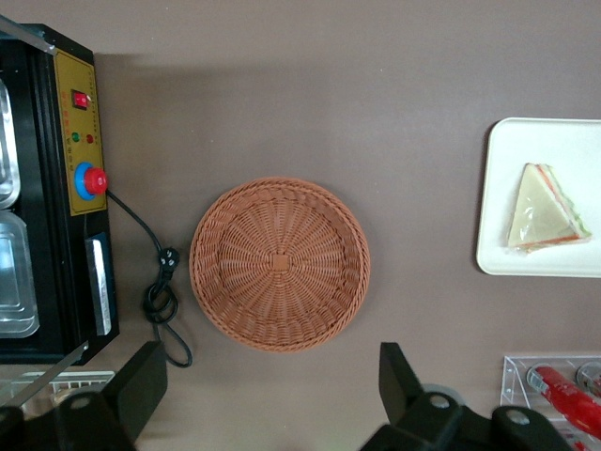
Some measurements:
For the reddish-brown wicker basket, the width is 28.9 cm.
